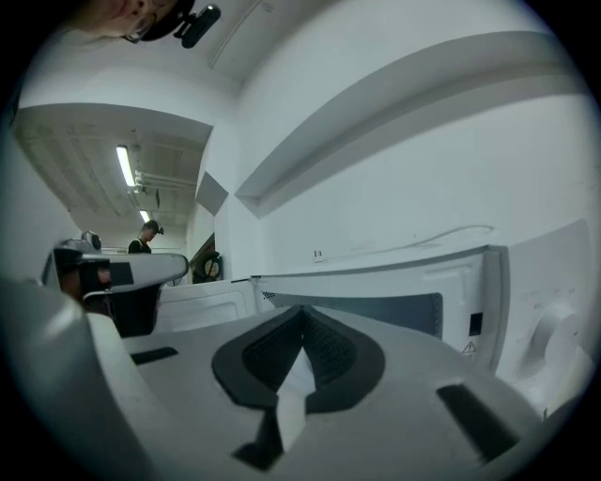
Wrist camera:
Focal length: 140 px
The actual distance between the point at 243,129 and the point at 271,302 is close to 106.6cm.
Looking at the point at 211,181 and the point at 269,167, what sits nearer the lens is the point at 269,167.
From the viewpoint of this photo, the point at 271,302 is 27.7cm away.
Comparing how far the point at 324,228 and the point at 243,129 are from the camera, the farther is the point at 243,129.
